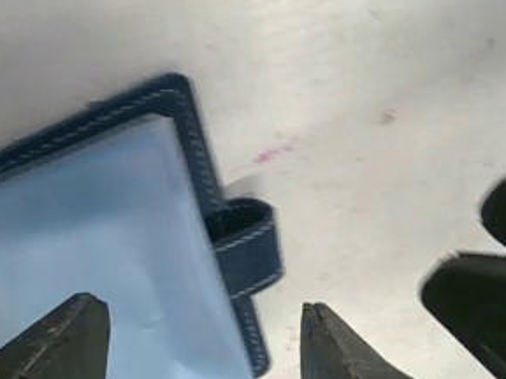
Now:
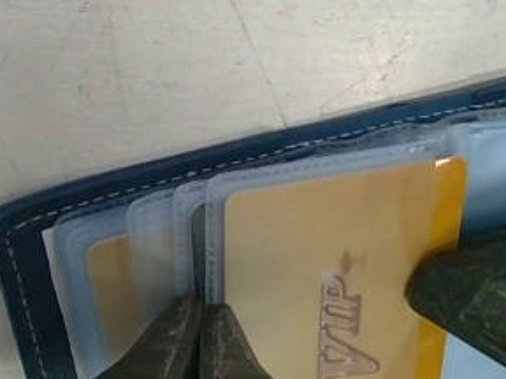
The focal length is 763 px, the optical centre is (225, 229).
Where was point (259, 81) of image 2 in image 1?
out of view
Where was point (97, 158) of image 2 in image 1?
out of view
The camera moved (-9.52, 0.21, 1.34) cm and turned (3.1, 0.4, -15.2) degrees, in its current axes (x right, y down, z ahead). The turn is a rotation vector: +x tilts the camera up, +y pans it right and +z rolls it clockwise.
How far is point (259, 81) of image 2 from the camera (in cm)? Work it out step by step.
In image 1: out of view, so can't triangulate
Estimated depth ≈ 14.3 cm
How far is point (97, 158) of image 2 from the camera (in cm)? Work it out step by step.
In image 1: out of view, so can't triangulate
Estimated depth ≈ 13.8 cm
